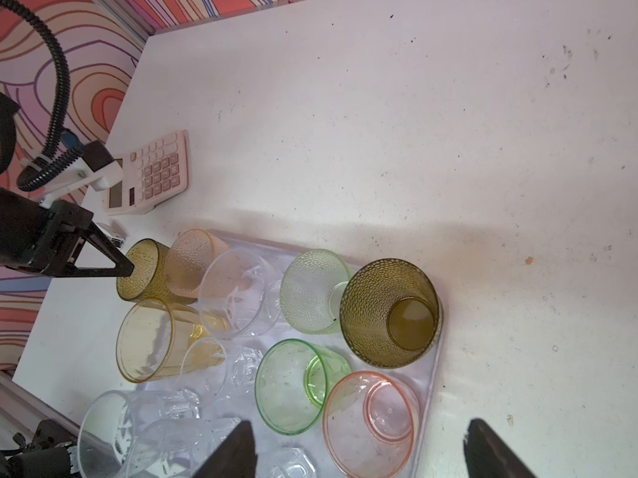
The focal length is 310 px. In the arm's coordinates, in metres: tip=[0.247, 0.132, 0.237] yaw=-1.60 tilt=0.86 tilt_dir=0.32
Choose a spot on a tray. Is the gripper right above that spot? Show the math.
Tray: pixel (417, 374)
Spot straight below the gripper: (437, 392)
Gap right in the image ≈ -0.017 m
Gap up in the image ≈ 0.015 m
Image right, in the arm's axes = (cos(yaw), sin(yaw)) = (cos(-1.60), sin(-1.60)) = (-0.029, -1.000)
Image up, in the arm's axes = (-sin(yaw), cos(yaw)) = (1.000, -0.029)
Move = gap right × image right + gap up × image up = -0.017 × (-0.029, -1.000) + 0.015 × (1.000, -0.029) = (0.015, 0.017) m
New position = tip + move = (0.247, 0.132) + (0.015, 0.017) = (0.262, 0.149) m
Distance to move = √(0.015² + 0.017²) = 0.023 m
Lined up (within 0.02 m)? 0.023 ≥ 0.02, so no
